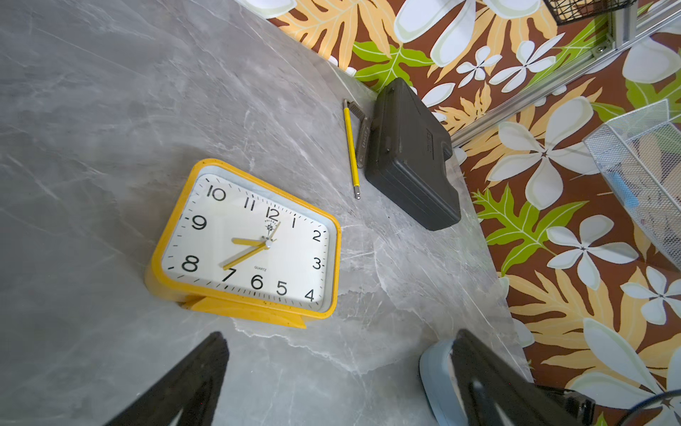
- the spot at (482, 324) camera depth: 18.8 inches
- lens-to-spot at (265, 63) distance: 12.9 inches
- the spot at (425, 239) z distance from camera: 17.5 inches
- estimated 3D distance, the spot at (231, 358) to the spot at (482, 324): 19.0 inches
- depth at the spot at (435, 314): 15.2 inches
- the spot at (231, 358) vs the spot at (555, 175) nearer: The spot at (231, 358)
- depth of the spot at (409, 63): 20.3 inches
